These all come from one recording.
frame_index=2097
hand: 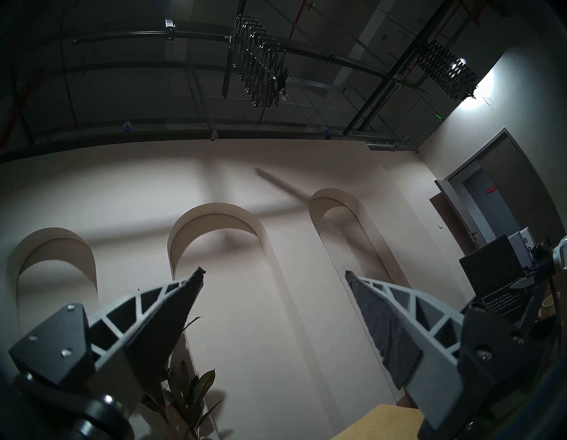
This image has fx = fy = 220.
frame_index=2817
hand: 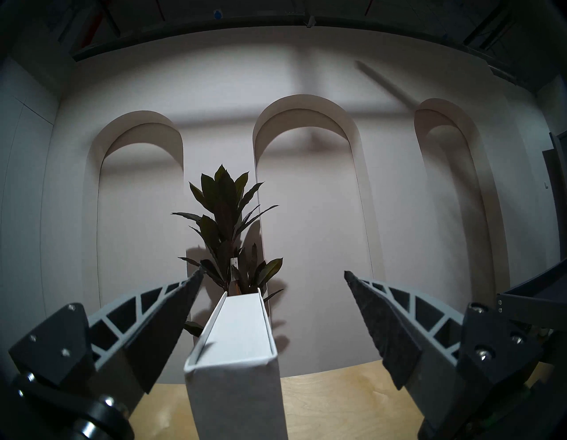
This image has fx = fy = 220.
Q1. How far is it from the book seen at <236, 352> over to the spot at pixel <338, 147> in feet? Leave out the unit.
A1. 6.0

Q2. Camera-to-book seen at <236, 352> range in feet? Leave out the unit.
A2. 0.3

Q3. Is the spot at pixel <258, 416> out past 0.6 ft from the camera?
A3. nope

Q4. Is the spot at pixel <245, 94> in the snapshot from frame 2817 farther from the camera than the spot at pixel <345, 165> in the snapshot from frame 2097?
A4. nope

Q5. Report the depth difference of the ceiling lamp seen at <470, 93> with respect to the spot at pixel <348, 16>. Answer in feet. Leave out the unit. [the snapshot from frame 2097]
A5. -6.2

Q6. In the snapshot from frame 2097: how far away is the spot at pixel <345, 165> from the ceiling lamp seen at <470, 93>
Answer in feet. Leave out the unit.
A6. 5.2

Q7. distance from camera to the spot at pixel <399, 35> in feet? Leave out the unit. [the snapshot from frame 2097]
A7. 13.8

